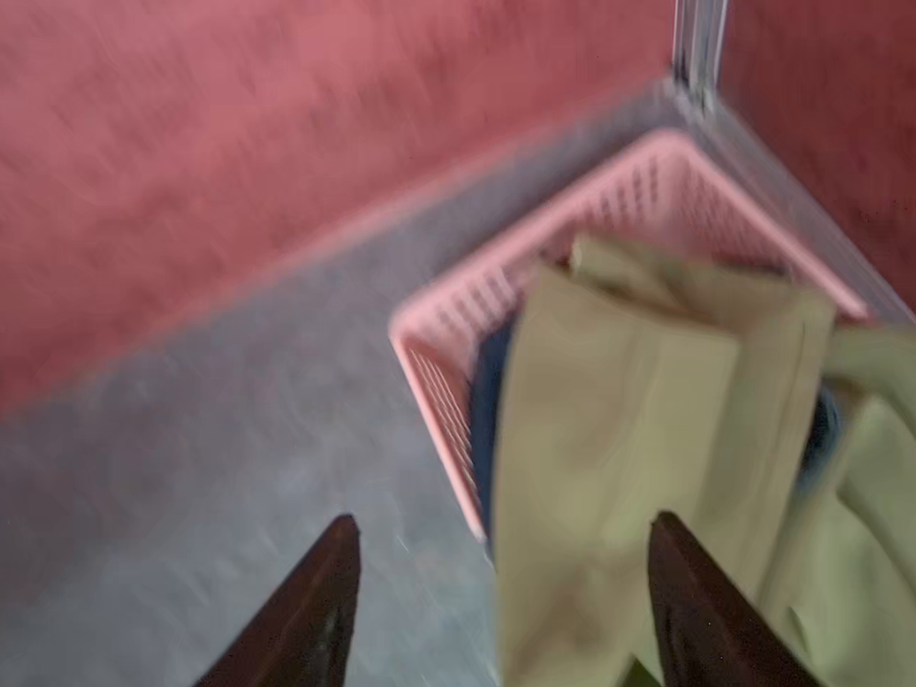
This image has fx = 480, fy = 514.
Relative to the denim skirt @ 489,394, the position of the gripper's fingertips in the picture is lower.
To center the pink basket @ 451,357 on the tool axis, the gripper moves 4.0 cm to the left and 14.8 cm down.
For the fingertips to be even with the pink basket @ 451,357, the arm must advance 26.4 cm.
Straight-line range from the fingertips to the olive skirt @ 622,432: 14.0 cm.
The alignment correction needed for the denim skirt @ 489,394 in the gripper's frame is 0.7 cm to the left and 12.7 cm down.
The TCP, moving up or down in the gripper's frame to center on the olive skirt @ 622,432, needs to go 7.2 cm down.
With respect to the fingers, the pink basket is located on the left.
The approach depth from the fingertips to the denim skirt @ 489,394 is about 19.6 cm.
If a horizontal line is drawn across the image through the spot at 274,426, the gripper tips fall below it.
